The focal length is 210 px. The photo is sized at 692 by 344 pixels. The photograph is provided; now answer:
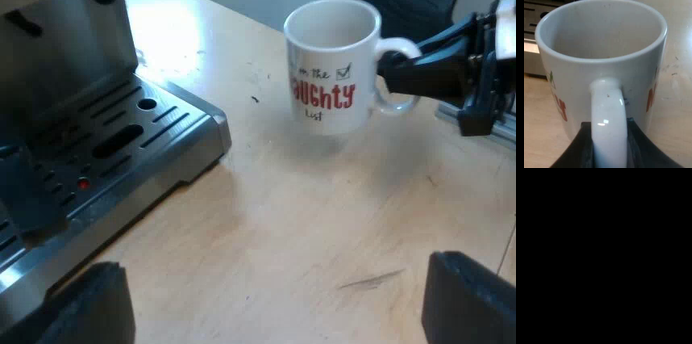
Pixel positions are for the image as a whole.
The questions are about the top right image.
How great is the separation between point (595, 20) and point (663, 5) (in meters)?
0.346

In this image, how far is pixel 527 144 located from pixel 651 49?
0.645 ft

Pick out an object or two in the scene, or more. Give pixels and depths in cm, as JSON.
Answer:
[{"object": "handle", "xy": [607, 119], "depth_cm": 9.5}, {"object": "mug", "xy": [601, 52], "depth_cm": 18.9}]

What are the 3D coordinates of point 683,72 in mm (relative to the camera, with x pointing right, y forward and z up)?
(123, 353, 18)

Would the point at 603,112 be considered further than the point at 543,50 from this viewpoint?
No

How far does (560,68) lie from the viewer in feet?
0.394

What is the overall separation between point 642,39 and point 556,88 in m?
0.076

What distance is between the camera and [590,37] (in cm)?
17.8

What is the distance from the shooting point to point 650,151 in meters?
0.077

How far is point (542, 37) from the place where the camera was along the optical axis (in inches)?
5.49

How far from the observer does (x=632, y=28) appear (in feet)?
0.559

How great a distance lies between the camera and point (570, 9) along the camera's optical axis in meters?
0.159

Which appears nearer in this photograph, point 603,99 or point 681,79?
point 603,99

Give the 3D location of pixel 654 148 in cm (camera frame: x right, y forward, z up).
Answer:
(1.7, 7.9, -2.4)

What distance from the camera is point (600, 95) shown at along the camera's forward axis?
0.106 m

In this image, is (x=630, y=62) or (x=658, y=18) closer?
(x=630, y=62)

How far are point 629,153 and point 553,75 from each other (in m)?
0.068

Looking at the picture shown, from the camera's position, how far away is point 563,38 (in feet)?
0.539
